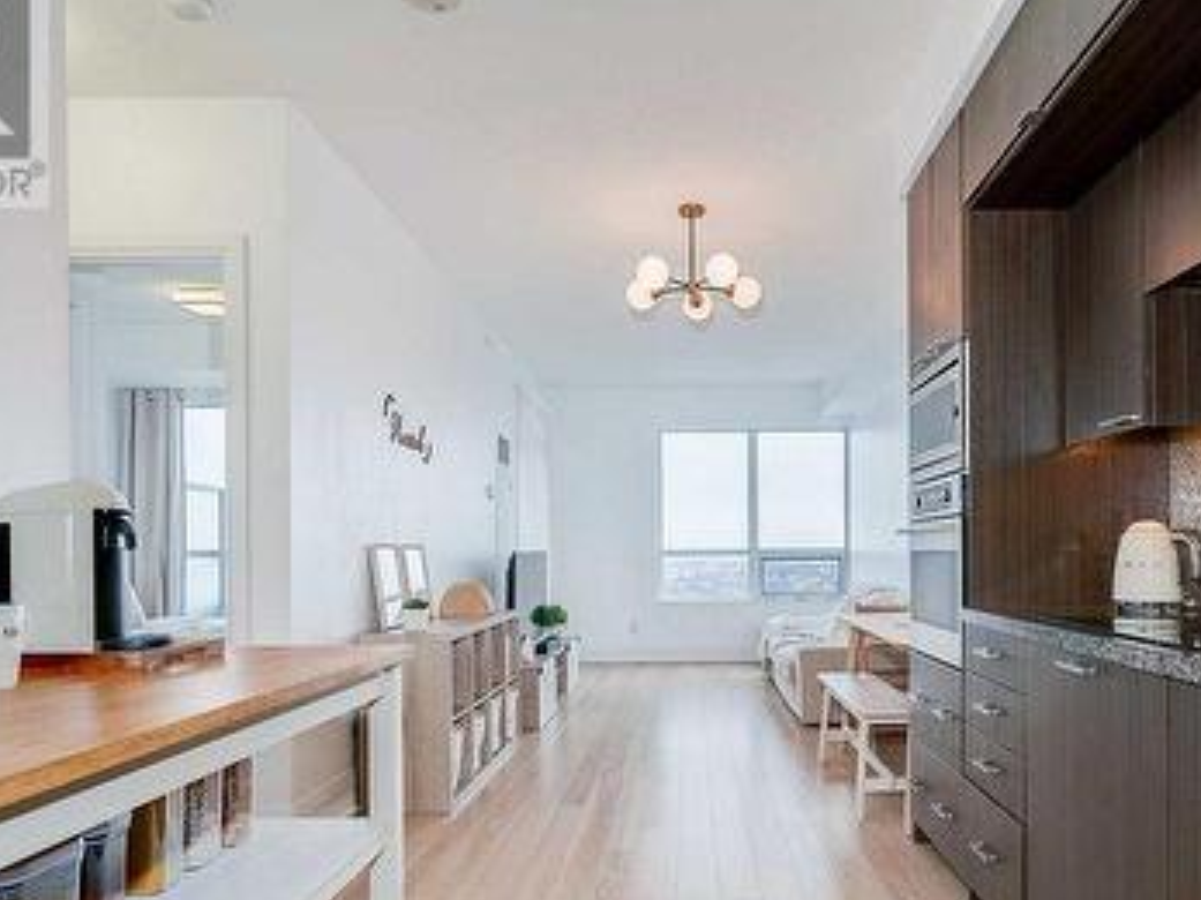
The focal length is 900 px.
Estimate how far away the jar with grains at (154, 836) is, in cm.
148.9
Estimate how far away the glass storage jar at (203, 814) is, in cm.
164.1
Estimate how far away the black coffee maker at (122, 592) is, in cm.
154.8
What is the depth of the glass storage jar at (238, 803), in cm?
174.1
